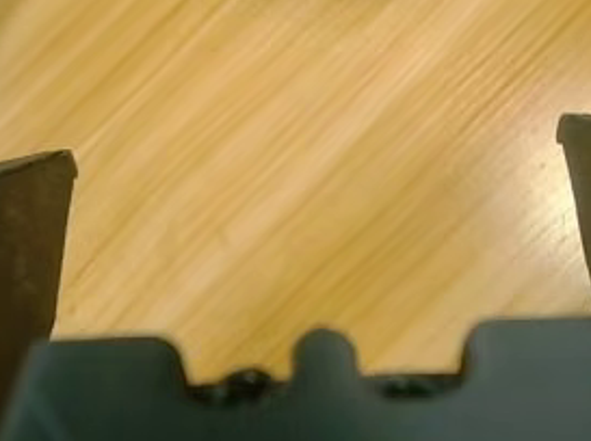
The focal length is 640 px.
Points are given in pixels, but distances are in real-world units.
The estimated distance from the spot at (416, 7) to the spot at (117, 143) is 154 millimetres.
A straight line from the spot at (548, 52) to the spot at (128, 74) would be 196 millimetres long.
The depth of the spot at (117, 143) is 304 millimetres.
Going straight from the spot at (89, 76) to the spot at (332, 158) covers 125 millimetres.
